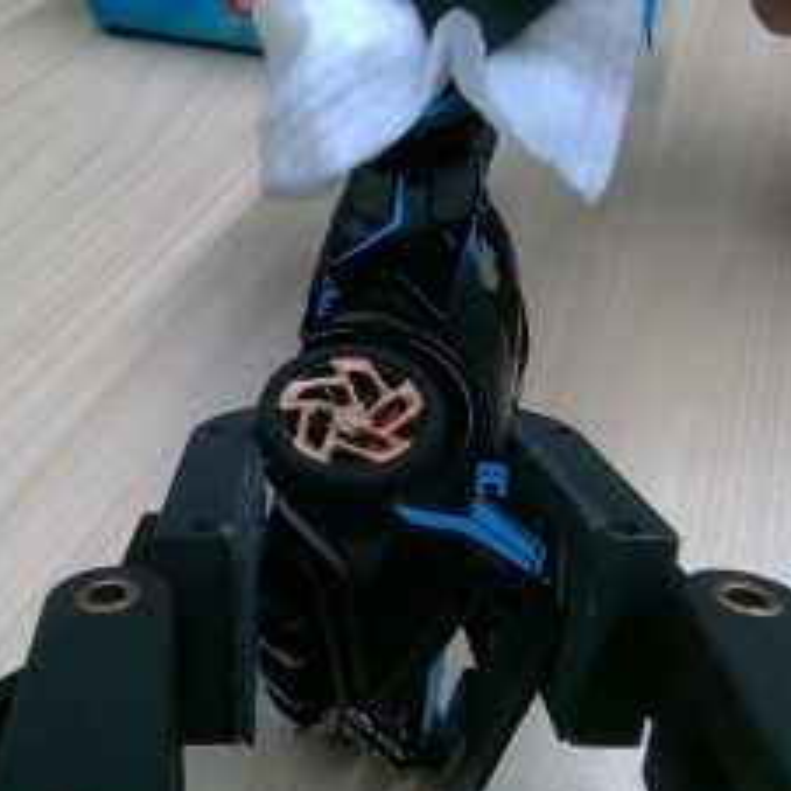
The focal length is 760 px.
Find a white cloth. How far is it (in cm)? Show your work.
Position in the image: (358, 68)
Edges: (271, 99), (628, 99)
Size in pixels = 628 - 271 = 357 px
True size ≈ 6.2 cm
Distance from the camera = focal length * true size / size in pixels = 760 * 6.2 / 357 = 13.2 cm
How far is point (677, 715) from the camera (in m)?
0.068
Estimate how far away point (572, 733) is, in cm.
7.6
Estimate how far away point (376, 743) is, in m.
0.097
